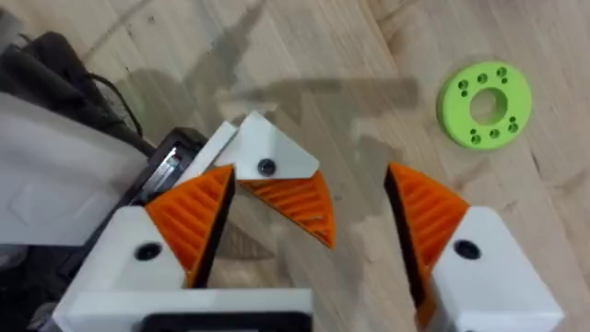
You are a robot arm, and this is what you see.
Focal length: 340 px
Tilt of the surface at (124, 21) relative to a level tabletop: 0 deg
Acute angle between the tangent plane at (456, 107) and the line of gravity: 89 deg
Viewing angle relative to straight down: 12 deg
